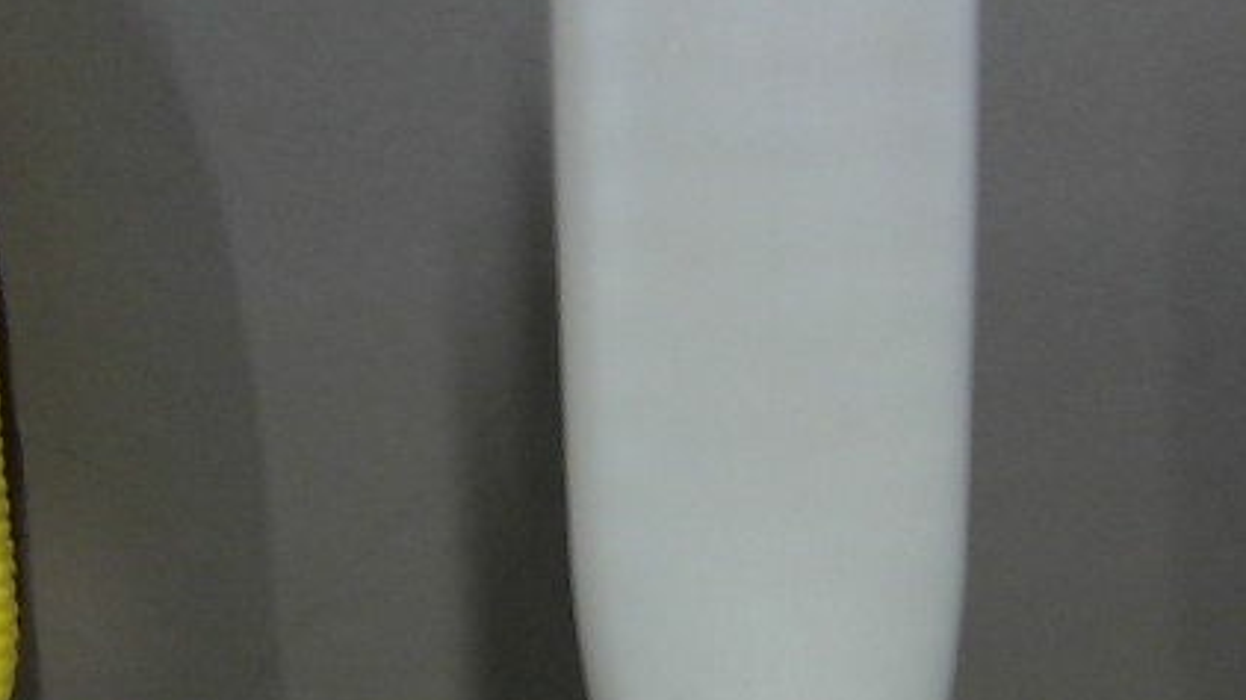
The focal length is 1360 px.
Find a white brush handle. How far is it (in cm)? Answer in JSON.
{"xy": [766, 7], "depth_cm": 11.7}
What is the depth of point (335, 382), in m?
0.264
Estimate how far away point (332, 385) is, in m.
0.264
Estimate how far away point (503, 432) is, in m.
0.265
